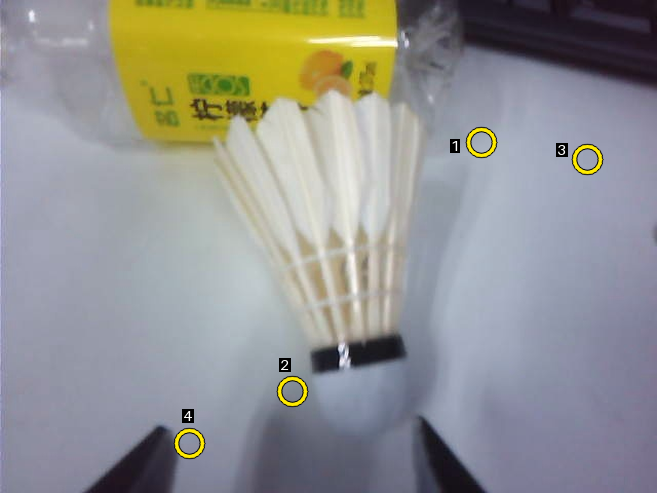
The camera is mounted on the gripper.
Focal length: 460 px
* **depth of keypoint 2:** 5.5 inches.
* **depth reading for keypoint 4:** 5.1 inches.
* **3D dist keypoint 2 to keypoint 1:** 5.1 inches.
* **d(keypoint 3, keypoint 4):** 7.3 inches.
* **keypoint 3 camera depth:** 7.8 inches.
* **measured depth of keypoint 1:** 7.8 inches.
